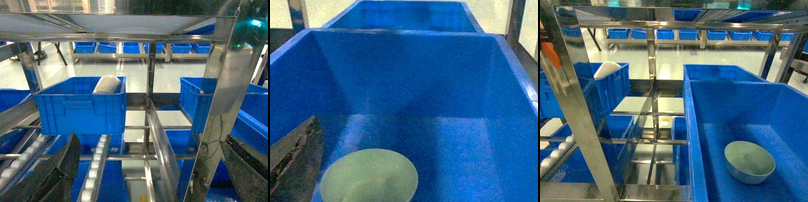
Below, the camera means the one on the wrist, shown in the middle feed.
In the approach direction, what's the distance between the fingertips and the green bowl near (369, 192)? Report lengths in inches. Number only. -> 8.7
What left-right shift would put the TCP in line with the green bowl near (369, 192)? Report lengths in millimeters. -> left by 104
